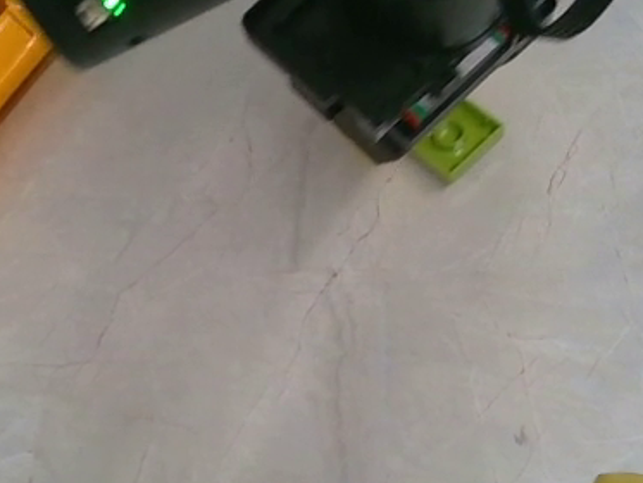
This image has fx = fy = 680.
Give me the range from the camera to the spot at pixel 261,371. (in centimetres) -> It's roughly 28.8 centimetres from the lens.
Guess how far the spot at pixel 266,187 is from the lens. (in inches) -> 12.6 inches or so.
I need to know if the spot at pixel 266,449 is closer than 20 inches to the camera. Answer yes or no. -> Yes.
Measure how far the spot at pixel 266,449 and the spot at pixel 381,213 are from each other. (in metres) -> It's about 0.113 metres.
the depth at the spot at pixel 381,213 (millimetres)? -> About 304 millimetres from the camera.
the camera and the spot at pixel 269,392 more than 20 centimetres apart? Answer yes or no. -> Yes.
